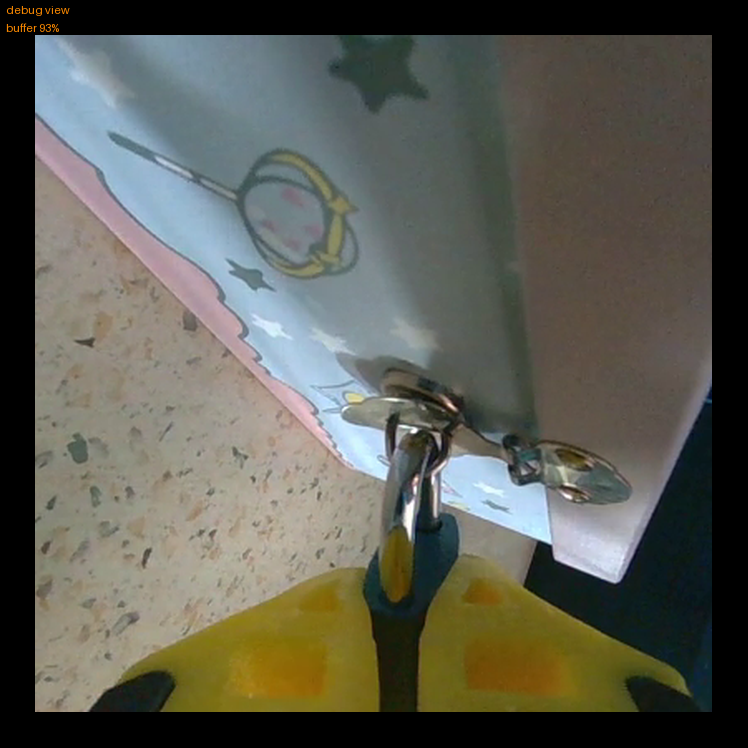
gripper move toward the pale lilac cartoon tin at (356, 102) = 0.00 m left, 0.07 m up, 0.01 m back
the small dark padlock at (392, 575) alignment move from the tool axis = 0.00 m left, 0.01 m up
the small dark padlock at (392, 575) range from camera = 0.08 m
